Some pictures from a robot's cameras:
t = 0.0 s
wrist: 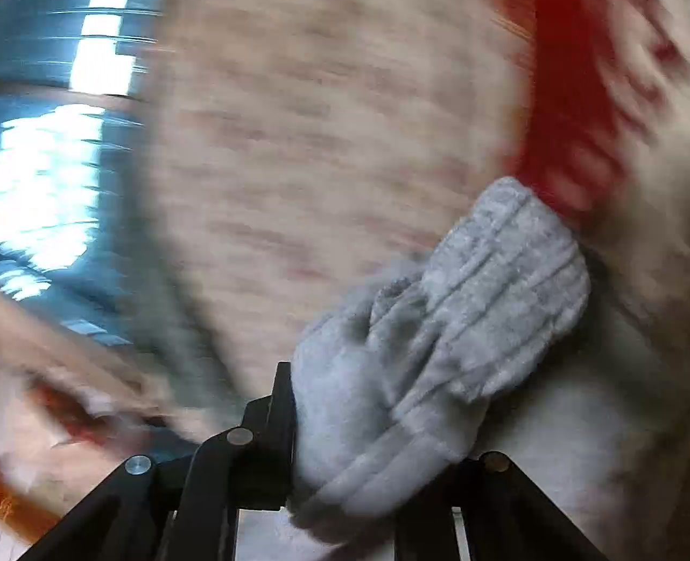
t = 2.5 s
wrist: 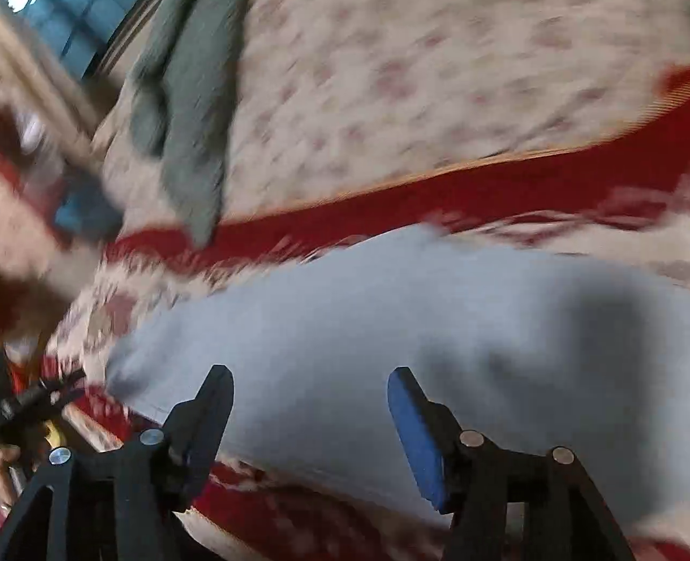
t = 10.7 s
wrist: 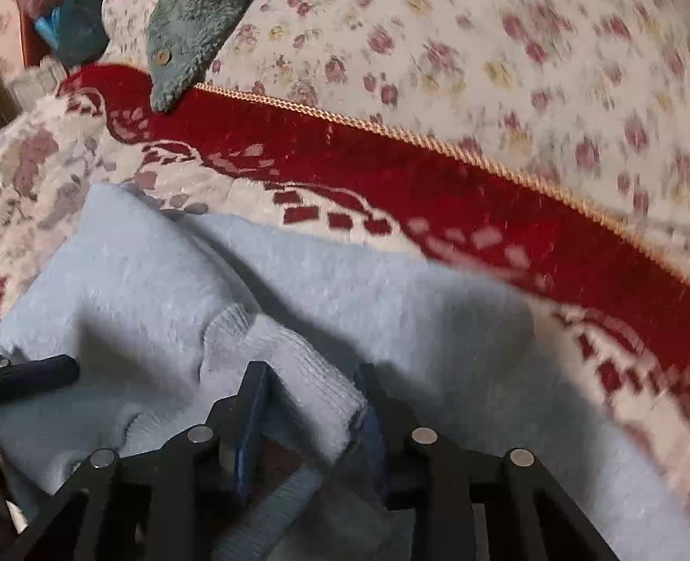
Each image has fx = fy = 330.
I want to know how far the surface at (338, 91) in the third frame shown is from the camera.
approx. 30.6 cm
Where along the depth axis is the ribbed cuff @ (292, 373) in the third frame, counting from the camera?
approx. 10.4 cm
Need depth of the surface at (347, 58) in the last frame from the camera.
approx. 28.7 cm
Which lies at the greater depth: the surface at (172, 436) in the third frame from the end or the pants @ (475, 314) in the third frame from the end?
the surface at (172, 436) in the third frame from the end
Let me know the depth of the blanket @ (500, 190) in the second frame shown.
approx. 38.2 cm
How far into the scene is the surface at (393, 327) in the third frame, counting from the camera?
approx. 13.9 cm
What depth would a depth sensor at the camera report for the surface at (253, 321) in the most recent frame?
approx. 11.7 cm
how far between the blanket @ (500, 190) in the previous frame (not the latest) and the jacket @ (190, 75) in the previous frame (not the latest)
approx. 56.1 cm
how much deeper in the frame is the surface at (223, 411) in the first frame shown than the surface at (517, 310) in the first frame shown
approx. 58.9 cm
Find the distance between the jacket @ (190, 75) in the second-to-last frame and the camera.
approx. 48.2 cm
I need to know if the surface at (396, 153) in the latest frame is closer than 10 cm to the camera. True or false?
false
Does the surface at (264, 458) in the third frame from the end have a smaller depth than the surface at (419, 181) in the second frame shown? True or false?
true
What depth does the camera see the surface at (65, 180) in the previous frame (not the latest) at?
approx. 78.5 cm
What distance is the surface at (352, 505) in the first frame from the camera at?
approx. 6.7 cm
